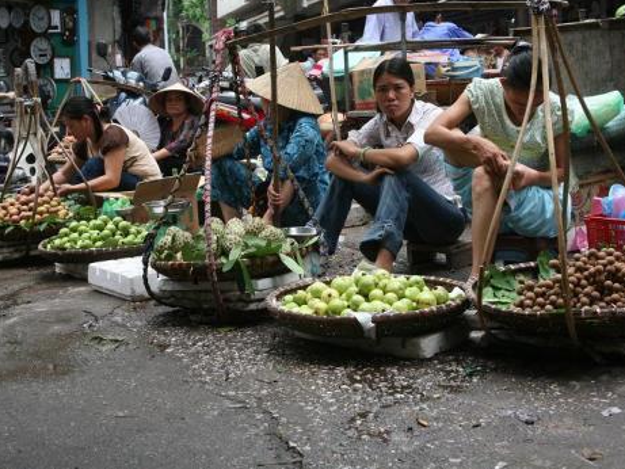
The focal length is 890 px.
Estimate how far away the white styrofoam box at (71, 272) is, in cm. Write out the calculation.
Edges: (54, 270), (88, 271)
Real size: about 21.4 cm
Apparent size = sqrt((88 - 54)^2 + (271 - 270)^2) = 34 px
Distance from the camera = focal length * real size / apparent size = 890 * 21.4 / 34 = 560.2 cm
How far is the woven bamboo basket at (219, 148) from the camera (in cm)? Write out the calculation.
Edges: (188, 154), (244, 131)
Real size: about 41.1 cm
Apparent size = sqrt((244 - 188)^2 + (154 - 131)^2) = 61 px
Distance from the camera = focal length * real size / apparent size = 890 * 41.1 / 61 = 599.7 cm
